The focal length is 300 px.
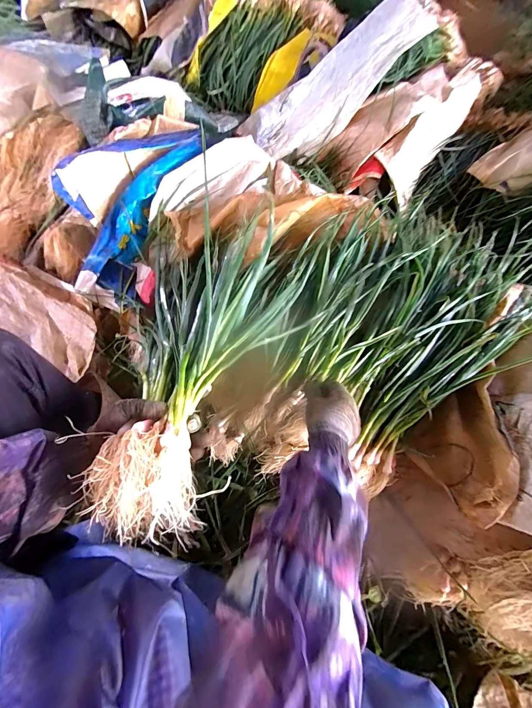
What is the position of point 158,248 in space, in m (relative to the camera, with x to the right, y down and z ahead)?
(-0.238, -0.234, 0.664)

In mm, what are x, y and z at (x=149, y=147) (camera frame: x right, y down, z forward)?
(-273, -484, 705)

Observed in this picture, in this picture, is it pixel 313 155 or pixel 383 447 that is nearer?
pixel 383 447

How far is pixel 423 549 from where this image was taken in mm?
477

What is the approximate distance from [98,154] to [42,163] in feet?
0.991

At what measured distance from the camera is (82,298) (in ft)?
2.185

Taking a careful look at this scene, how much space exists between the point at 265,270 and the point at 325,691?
516mm

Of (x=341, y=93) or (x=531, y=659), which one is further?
(x=341, y=93)

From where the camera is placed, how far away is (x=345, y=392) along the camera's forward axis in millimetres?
427

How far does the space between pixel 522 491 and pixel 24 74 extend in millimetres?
1478

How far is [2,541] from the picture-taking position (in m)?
0.297

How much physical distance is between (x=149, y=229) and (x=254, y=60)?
896 mm

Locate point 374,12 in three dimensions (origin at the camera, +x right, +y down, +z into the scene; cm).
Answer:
(33.3, -105.4, 92.7)

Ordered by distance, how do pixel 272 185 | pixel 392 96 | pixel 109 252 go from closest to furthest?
pixel 109 252 < pixel 272 185 < pixel 392 96

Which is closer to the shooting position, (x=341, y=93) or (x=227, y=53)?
(x=341, y=93)

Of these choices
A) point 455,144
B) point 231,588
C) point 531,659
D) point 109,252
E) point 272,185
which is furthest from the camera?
point 455,144

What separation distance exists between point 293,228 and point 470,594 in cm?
70.0

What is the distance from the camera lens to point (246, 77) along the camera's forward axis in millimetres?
1078

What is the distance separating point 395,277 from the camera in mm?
582

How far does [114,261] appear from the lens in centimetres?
65.3

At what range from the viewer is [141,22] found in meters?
1.198

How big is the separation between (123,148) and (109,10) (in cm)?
100.0

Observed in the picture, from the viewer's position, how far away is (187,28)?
113.5 cm
